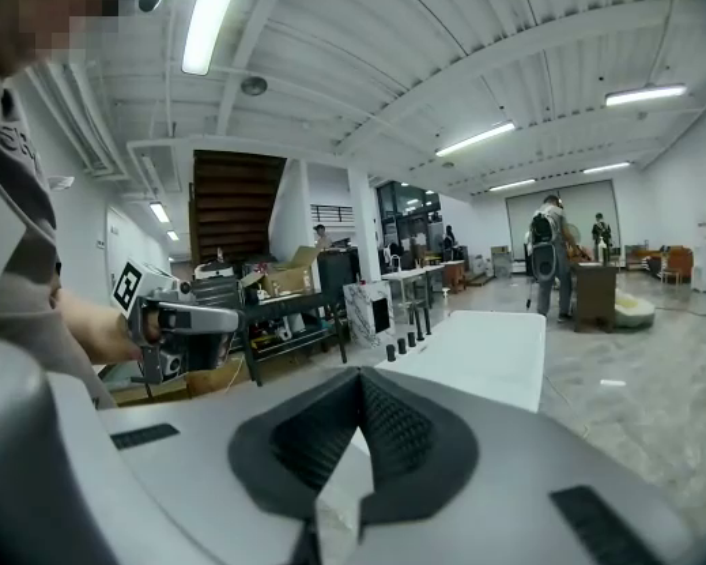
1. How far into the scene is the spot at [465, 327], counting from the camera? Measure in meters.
1.496 meters.
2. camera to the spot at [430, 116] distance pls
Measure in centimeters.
218.9 centimeters.
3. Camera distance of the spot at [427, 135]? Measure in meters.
2.662 meters.
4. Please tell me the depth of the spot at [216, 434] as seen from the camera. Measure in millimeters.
1181 millimeters.
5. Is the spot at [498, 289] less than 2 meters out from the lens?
No.
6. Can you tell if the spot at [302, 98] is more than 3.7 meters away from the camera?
No.
